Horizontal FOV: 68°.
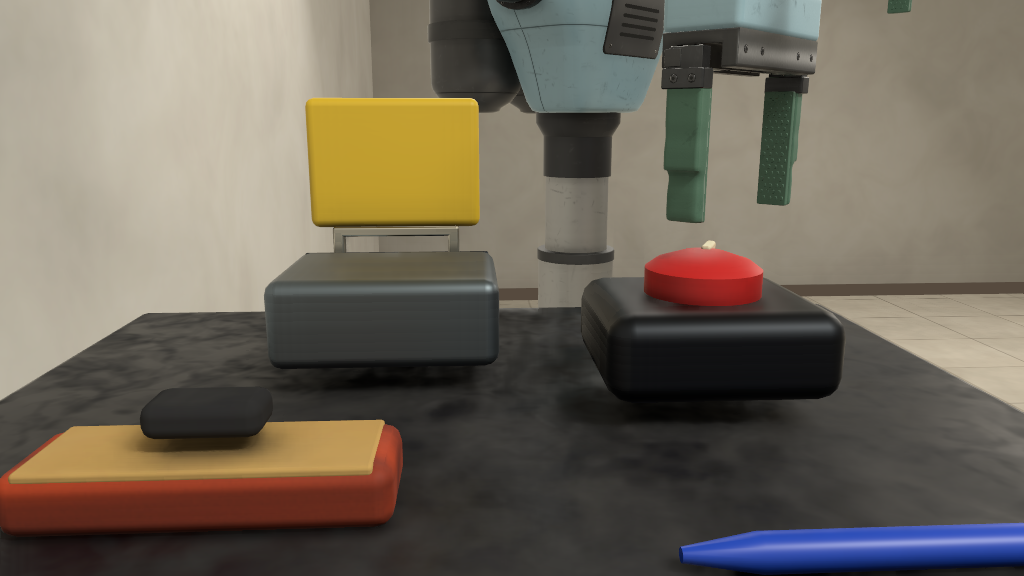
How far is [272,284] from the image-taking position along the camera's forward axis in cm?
44.6

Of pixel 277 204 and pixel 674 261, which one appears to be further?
pixel 277 204

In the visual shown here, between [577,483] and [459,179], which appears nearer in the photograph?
[577,483]

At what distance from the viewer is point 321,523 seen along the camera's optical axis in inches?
12.25

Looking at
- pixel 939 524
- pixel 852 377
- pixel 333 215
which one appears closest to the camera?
pixel 939 524

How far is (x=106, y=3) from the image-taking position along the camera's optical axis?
1165mm

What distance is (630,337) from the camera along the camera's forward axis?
0.394 metres

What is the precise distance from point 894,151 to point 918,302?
1066 millimetres

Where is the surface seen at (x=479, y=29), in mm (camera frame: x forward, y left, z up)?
(1096, 47, 373)

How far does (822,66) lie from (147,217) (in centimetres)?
470.7

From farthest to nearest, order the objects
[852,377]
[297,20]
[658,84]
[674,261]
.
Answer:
[658,84]
[297,20]
[852,377]
[674,261]

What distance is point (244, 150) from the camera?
1872 mm

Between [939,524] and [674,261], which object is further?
[674,261]

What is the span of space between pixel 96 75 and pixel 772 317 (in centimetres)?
110.2

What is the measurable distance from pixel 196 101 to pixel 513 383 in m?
1.312

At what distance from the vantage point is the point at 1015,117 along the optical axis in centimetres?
510.2

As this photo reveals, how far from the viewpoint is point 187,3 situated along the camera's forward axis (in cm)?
150.3

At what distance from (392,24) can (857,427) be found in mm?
4759

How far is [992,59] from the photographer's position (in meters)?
5.009

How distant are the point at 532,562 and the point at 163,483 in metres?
0.150

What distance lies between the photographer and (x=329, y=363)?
45.4 cm

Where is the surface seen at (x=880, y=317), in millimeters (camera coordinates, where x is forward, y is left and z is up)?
(4404, -2138, -171)

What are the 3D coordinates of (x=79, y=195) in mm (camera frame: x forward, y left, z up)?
(1077, 614, 131)
